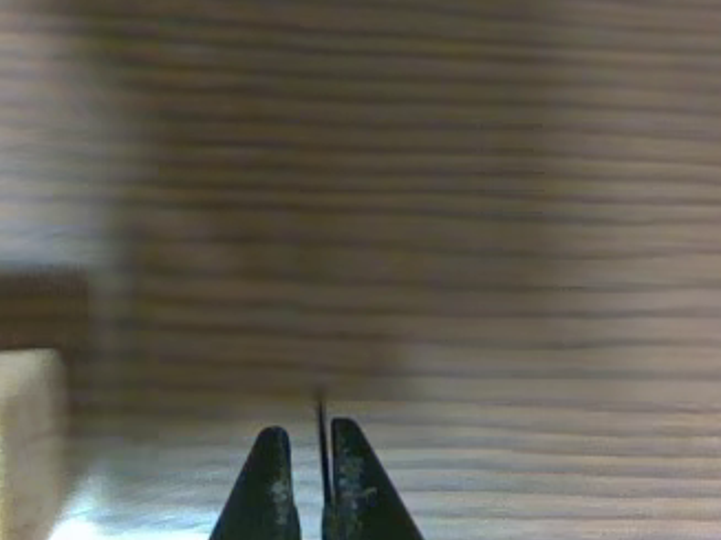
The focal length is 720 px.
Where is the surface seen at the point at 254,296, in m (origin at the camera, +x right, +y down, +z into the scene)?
(-0.018, 0.004, 0.117)

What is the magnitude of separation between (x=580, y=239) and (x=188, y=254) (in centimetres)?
6.6

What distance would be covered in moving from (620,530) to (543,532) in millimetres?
14

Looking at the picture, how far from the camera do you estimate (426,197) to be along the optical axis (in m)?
0.120

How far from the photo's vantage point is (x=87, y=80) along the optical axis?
0.356 feet

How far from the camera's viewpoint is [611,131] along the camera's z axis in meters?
0.125

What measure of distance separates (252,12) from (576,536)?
0.344 ft

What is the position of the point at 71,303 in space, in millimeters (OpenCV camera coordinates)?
(-46, 5, 111)

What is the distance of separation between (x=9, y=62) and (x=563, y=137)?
0.091 meters

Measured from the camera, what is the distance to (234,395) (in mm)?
118

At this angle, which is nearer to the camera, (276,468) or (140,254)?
(276,468)

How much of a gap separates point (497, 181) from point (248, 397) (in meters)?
0.055

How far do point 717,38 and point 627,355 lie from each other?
5.7 centimetres

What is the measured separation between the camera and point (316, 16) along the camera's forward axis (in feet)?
0.374

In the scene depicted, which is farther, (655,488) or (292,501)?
(655,488)

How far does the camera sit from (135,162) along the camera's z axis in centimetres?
11.1

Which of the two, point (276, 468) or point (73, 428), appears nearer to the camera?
point (276, 468)

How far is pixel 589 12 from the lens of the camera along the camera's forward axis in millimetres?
122

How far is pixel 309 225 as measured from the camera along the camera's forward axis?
0.384 feet

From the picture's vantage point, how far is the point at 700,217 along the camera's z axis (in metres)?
0.129

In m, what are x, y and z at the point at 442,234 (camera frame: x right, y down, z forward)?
(0.013, -0.006, 0.121)
